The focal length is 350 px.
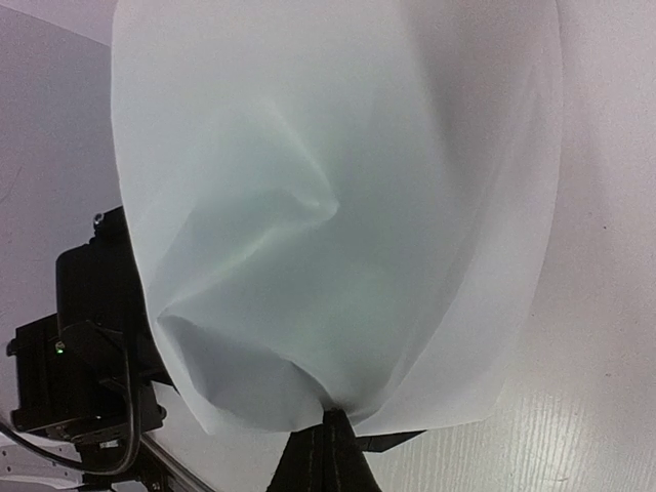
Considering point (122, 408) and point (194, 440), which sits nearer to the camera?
point (122, 408)

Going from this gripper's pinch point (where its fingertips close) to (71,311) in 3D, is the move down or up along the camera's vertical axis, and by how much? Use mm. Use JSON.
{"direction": "up", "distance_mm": 28}

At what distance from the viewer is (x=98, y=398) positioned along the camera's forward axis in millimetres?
148

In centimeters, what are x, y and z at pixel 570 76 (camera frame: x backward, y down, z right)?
(-19.0, -12.2, 17.9)

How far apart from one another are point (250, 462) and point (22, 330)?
26.9 cm

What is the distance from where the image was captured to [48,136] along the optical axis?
0.529 m

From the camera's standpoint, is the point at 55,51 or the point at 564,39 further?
the point at 55,51

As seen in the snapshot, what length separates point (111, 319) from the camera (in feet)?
0.349

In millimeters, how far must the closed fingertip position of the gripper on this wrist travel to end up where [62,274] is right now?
111

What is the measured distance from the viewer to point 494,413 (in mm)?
195

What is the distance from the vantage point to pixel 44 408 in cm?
13.8

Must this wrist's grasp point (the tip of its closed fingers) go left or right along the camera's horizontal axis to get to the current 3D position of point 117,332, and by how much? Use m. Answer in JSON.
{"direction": "left", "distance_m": 0.072}

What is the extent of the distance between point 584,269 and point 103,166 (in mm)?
788

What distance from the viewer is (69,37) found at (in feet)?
1.748

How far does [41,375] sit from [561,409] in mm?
308

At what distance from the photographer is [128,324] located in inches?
4.19

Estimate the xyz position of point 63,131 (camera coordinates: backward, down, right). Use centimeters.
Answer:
(-55.4, -23.1, -51.7)

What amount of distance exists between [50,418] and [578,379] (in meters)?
0.304

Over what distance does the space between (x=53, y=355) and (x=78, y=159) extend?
23.60 inches

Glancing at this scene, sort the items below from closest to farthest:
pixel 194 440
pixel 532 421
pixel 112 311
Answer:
pixel 112 311 → pixel 532 421 → pixel 194 440

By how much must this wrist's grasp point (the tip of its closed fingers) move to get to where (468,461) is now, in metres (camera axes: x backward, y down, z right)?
(-0.104, 0.097, 0.100)

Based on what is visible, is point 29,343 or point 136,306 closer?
point 136,306

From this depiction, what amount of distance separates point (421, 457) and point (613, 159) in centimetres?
24.5

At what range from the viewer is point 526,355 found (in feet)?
0.623

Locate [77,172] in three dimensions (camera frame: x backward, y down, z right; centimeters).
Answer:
(-58.5, -14.9, -48.9)

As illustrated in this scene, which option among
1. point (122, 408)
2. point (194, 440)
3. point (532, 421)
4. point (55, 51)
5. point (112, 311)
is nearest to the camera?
point (112, 311)

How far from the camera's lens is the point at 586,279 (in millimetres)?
173
